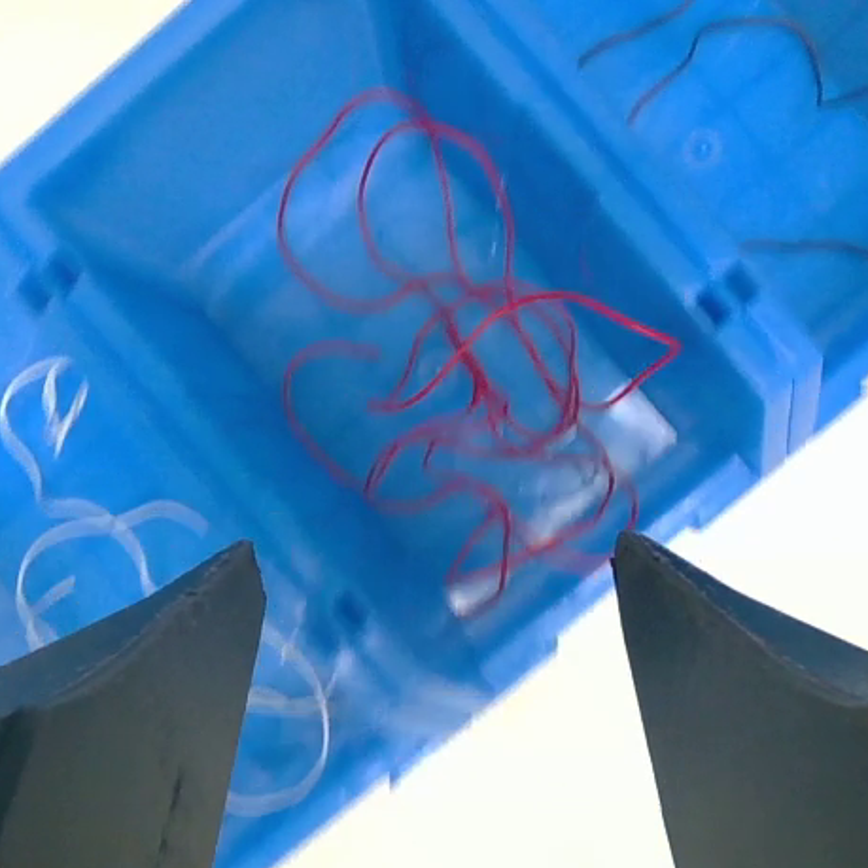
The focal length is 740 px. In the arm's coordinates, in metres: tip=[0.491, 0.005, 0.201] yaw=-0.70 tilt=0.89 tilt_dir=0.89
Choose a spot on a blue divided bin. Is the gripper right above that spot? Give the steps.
Blue divided bin: at (112, 386)
Going straight down, the gripper lands at: (453, 506)
Offset right in the image: about -0.101 m
Offset up in the image: about 0.041 m
Image right, in the arm's axes = (cos(yaw), sin(yaw)) = (cos(-0.70), sin(-0.70)) = (0.765, -0.644)
Image up, in the arm's axes = (-sin(yaw), cos(yaw)) = (0.644, 0.765)
Move = offset right * image right + offset up * image up = -0.101 * (0.765, -0.644) + 0.041 * (0.644, 0.765) = (-0.051, 0.096) m
Goal = tip + move = (0.491, 0.005) + (-0.051, 0.096) = (0.440, 0.101) m
Length of the move = sqrt((-0.051)^2 + 0.096^2) = 0.109 m
Lined up (within 0.02 m)? 0.109 >= 0.02, so no
